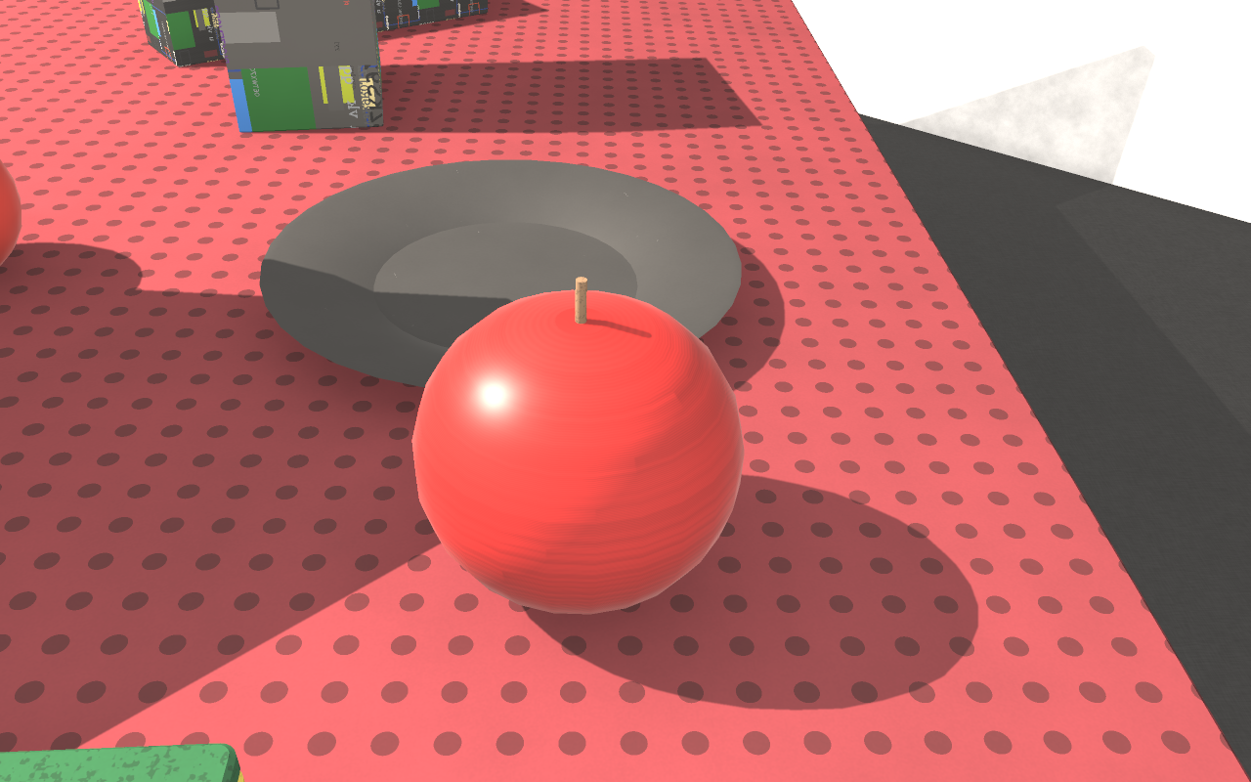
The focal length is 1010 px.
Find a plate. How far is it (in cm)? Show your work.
Position in the image: (483, 253)
Opposite edges: (265, 305), (720, 224)
Apparent size = sqrt((720 - 265)^2 + (305 - 224)^2) = 462 px
Real size ≈ 16.7 cm
Depth = focal length * real size / apparent size = 1010 * 16.7 / 462 = 36.5 cm
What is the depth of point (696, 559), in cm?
22.6
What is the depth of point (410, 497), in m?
0.277
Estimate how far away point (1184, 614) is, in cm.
116.6
